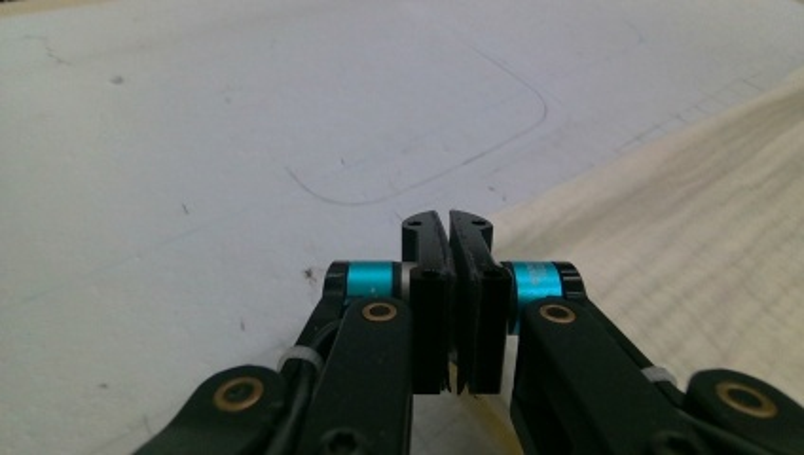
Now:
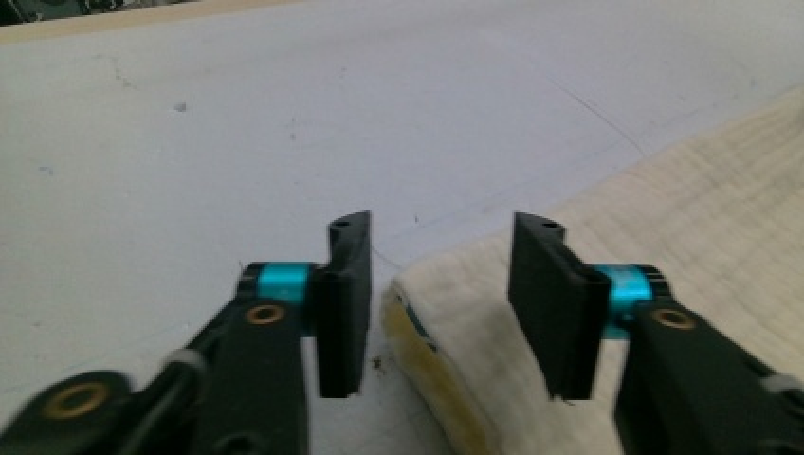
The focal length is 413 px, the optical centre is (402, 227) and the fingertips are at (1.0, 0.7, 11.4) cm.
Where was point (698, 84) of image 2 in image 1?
[595, 42]
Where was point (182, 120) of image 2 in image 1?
[120, 91]
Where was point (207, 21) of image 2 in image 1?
[137, 2]
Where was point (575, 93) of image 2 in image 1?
[487, 54]
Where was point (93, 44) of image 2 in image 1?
[21, 26]
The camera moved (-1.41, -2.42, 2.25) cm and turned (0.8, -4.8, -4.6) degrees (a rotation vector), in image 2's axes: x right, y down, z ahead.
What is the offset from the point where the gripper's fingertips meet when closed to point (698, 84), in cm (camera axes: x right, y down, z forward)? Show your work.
Match in image 1: (595, 42)
Lens distortion: small
With the camera's turn undone = (595, 42) rotated by (-0.8, 4.8, 4.6) degrees = (652, 59)
Shift in x = 652 - 698 = -46 px
Pixels from centre = 652 - 402 = 250 px
Depth = (focal length × move right - pixels from centre × move ahead) / shift = (413 × (-1.41) - 250 × 2.25) / (-46) = (-582.33 - 562.5) / (-46) = -1144.83 / (-46) = 24.9 cm
Right of the camera ≈ 18.1 cm
Down from the camera ≈ -8.7 cm
Offset = (right, down, depth) - fingertips = (18.1, -8.7, 24.9) - (1.0, 0.7, 11.4) = (17.1, -9.4, 13.5) cm
Between the fingers? no
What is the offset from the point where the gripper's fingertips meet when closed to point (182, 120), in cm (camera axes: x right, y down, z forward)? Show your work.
Match in image 1: (120, 91)
Lens distortion: small
With the camera's turn undone = (120, 91) rotated by (-0.8, 4.8, 4.6) degrees = (180, 84)
Shift in y = 84 - 120 = -36 px
Pixels from centre = 84 - 227 = -143 px
Depth = (focal length × move down - pixels from centre × move ahead) / shift = (413 × (-2.42) - (-143) × 2.25) / (-36) = (-999.46 - (-321.75)) / (-36) = -677.71 / (-36) = 18.8 cm
Right of the camera = (x - centre x) × depth / focal length = (182 - 402) × 18.8 / 413 = -10.0 cm
Down from the camera = (y - centre y) × depth / focal length = (120 - 227) × 18.8 / 413 = -4.9 cm
Offset = (right, down, depth) - fingertips = (-10.0, -4.9, 18.8) - (1.0, 0.7, 11.4) = (-11.0, -5.6, 7.4) cm
Between the fingers? no
